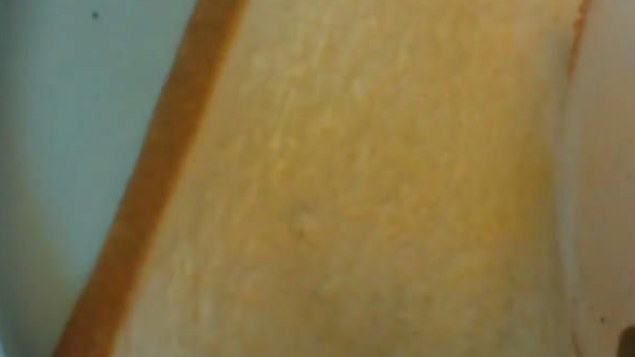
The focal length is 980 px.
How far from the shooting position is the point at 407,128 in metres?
0.159

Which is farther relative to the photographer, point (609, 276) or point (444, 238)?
point (444, 238)

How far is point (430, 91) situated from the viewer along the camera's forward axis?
0.529ft

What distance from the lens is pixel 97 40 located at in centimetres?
15.5

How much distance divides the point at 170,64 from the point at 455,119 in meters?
0.048

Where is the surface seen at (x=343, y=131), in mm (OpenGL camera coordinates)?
(4, 7, -154)

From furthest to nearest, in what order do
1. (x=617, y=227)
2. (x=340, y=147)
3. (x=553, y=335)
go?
(x=553, y=335) > (x=340, y=147) > (x=617, y=227)

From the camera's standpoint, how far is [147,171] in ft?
0.491

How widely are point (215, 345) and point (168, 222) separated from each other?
0.020m

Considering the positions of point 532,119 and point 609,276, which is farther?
point 532,119

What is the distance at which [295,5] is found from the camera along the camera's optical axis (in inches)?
5.88

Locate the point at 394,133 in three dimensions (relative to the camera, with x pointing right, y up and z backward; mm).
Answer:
(12, 7, -158)

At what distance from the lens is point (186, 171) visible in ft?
0.464

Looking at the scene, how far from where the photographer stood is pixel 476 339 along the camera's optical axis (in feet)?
0.555

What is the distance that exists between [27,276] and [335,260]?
0.046 metres

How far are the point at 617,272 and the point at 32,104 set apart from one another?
0.086 meters

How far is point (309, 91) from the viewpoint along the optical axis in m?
0.151
